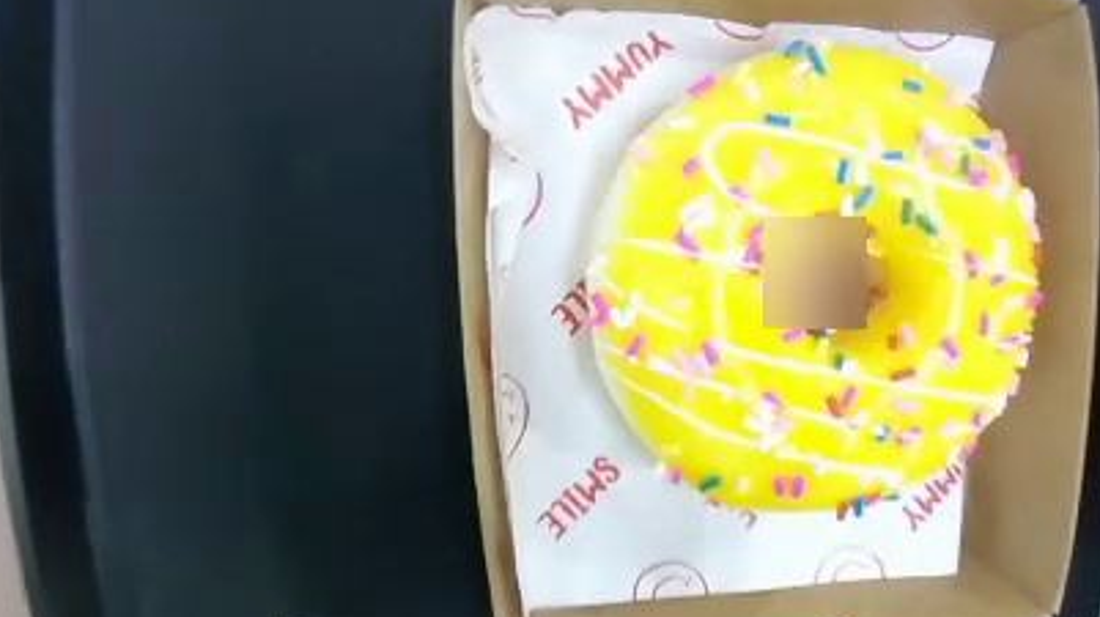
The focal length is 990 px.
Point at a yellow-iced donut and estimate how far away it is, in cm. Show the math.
Position in the image: (859, 396)
Opposite edges: (811, 42), (811, 511)
Apparent size = 511 − 42 = 469 px
Physical size ≈ 8.9 cm
Distance from the camera = focal length × physical size ÷ apparent size = 990 × 8.9 ÷ 469 = 18.8 cm
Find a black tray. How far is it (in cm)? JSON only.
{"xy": [229, 218], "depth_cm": 18.8}
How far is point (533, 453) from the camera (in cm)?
20.7
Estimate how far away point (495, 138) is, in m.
0.19
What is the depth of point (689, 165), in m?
0.17
